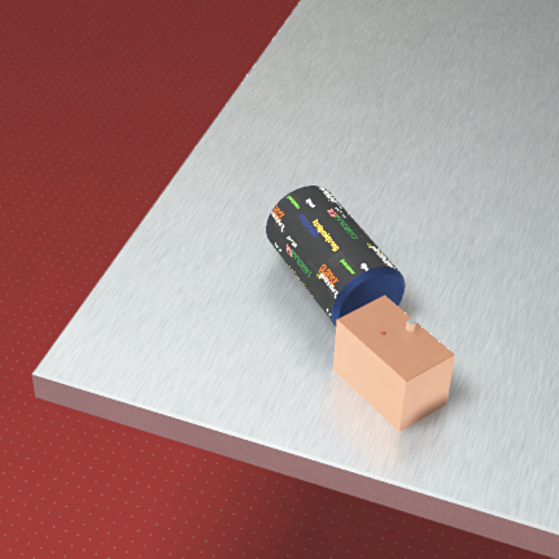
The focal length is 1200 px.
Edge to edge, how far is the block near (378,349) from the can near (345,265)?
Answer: ~1.4 centimetres.
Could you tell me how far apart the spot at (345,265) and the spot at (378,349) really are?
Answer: ~8.5 centimetres.
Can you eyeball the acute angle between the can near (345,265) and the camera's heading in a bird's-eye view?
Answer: ~29°.
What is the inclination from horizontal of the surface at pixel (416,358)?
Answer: ~0°.
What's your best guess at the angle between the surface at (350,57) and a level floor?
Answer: ~0°.
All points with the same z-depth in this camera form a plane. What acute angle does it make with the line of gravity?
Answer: ~42°.
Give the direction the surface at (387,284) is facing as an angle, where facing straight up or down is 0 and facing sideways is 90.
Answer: ~90°.
